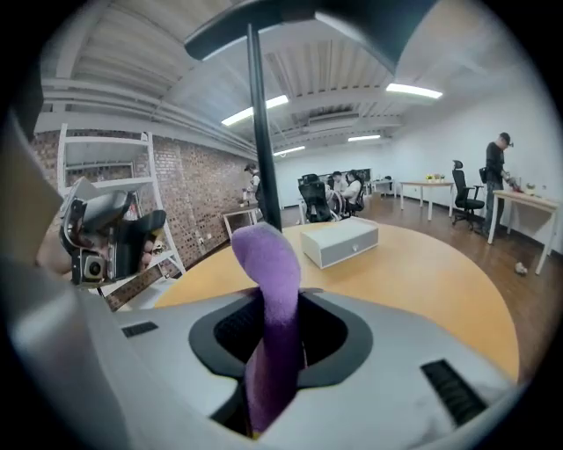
Looking through the camera, the spot at column 221, row 176 is about 9.8 ft away.
Looking through the camera, the spot at column 183, row 132 is about 6.2 ft away.
Looking through the camera, the spot at column 380, row 264 is about 1.0 ft away.
Looking through the camera, the spot at column 198, row 280 is about 1.3 ft away.
